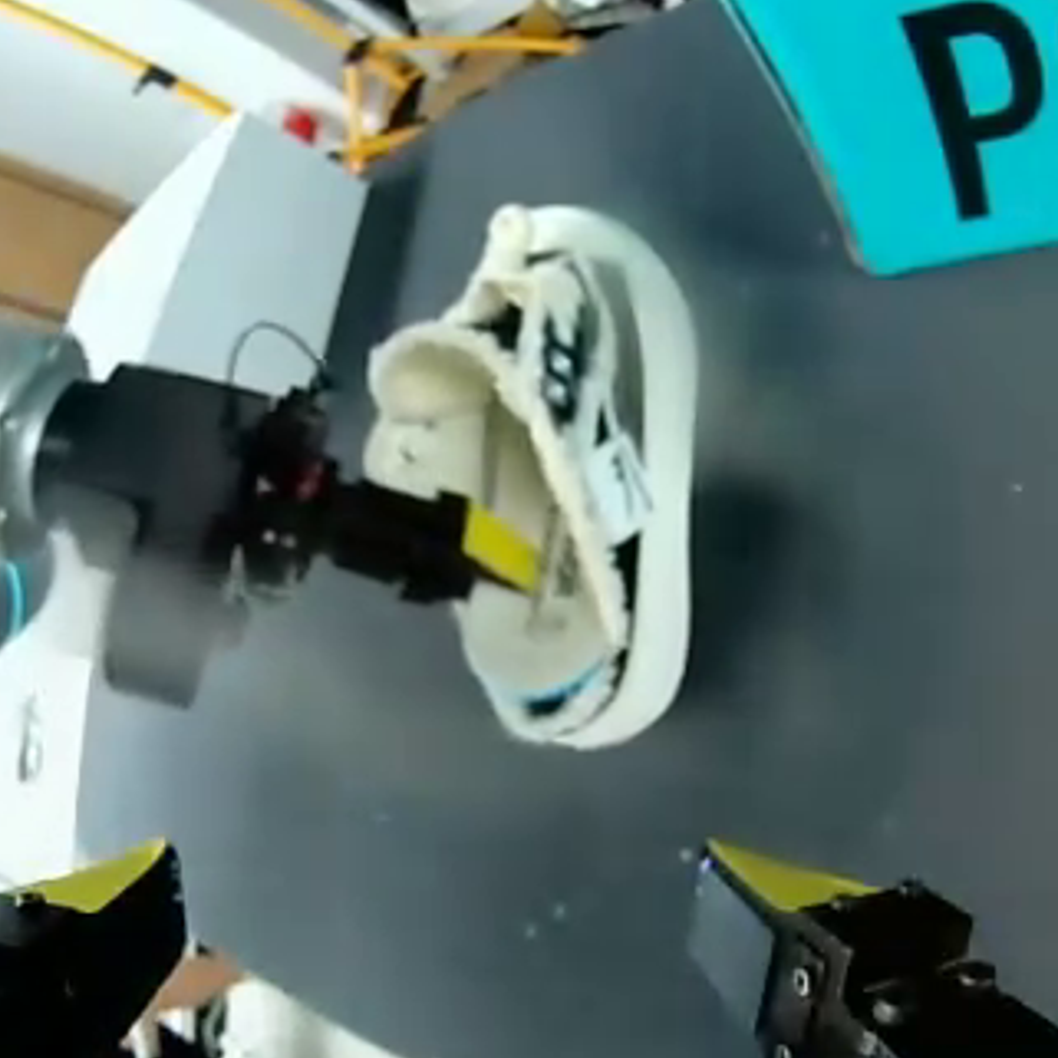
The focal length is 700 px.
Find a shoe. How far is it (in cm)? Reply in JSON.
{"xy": [542, 407], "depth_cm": 22.0}
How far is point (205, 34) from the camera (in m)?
1.486
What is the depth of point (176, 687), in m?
0.217
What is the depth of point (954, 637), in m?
0.195
